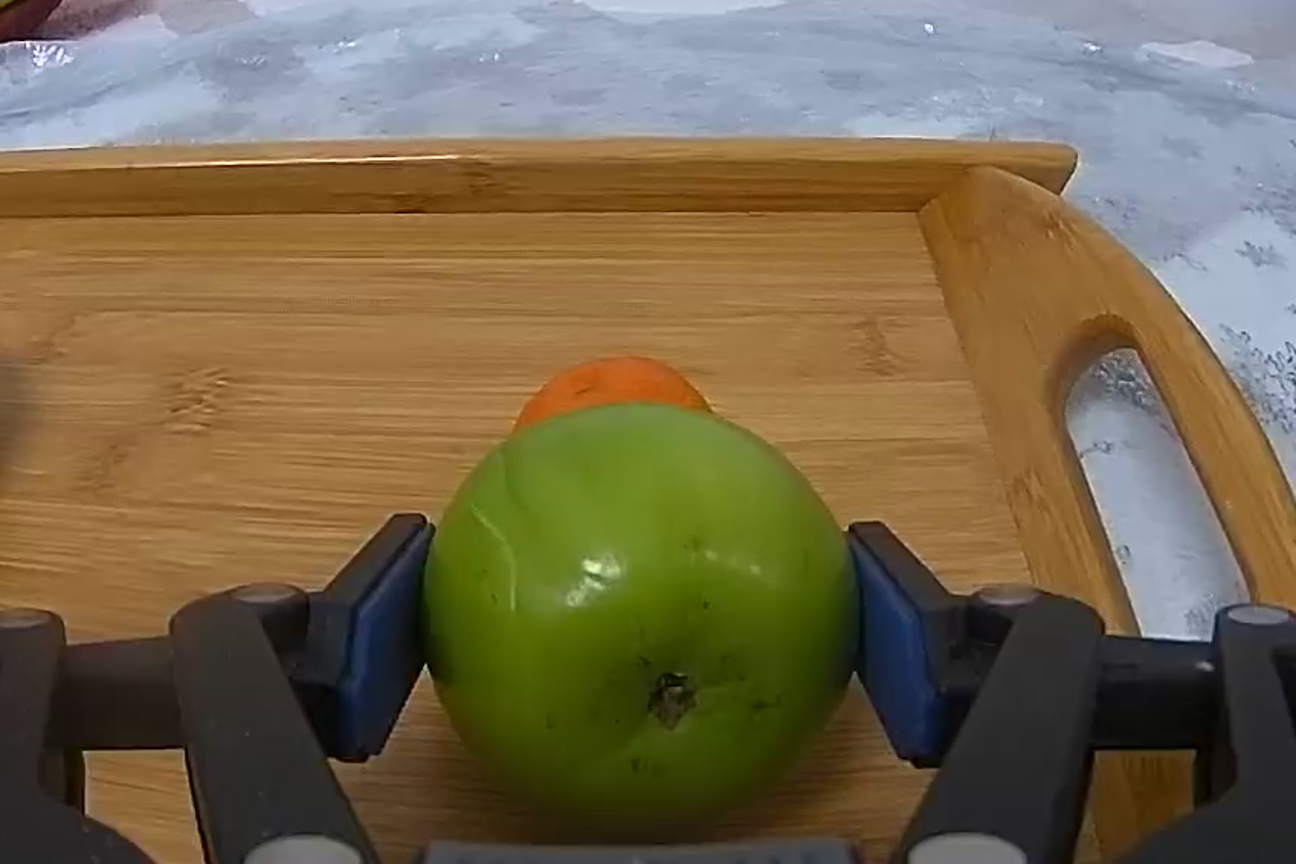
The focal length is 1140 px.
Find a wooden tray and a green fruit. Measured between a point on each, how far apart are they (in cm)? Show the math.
Wooden tray: pixel (411, 171), depth ≈ 29.1 cm
Green fruit: pixel (640, 622), depth ≈ 10.8 cm
Difference across the image ≈ 8.4 cm
Depth difference = 29.1 − 10.8 = 18.3 cm
Total distance = √(difference across the image² + depth difference²) = √(8.4² + 18.3²) = 20.1 cm
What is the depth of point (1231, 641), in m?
0.083
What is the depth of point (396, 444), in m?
0.224
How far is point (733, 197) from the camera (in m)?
0.293
